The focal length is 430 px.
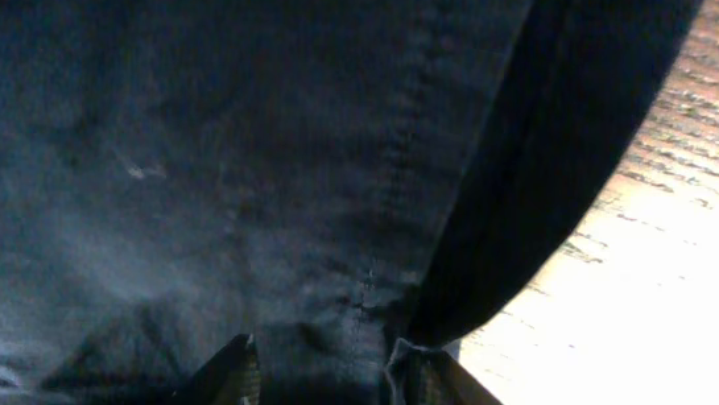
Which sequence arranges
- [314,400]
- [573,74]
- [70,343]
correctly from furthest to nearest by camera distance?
[70,343] > [314,400] > [573,74]

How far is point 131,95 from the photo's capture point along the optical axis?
97mm

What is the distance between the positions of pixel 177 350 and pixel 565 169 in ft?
0.38

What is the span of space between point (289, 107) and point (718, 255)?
0.268 ft

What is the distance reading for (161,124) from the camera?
0.10m

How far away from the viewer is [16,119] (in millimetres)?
109

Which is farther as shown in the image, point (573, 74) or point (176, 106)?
point (176, 106)

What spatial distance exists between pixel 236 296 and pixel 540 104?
8.5 cm

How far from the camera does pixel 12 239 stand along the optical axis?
0.421 ft

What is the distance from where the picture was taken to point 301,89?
87mm

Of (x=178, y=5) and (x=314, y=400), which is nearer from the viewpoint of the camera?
(x=178, y=5)

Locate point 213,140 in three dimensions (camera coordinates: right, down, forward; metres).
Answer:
(-0.034, -0.014, 0.096)

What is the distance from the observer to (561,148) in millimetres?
79

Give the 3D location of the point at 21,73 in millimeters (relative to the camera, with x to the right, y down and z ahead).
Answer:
(-86, -33, 103)

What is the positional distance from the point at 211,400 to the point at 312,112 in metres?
0.06

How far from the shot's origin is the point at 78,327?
0.14 meters

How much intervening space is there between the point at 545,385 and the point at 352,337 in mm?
44

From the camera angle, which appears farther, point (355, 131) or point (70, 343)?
point (70, 343)

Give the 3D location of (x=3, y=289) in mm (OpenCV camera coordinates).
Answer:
(-122, 30, 138)

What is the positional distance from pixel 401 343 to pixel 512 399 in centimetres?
2.9

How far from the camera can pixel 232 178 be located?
9.9cm

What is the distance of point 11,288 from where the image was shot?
5.39 inches

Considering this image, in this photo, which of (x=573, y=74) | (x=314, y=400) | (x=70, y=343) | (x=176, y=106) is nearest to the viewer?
(x=573, y=74)
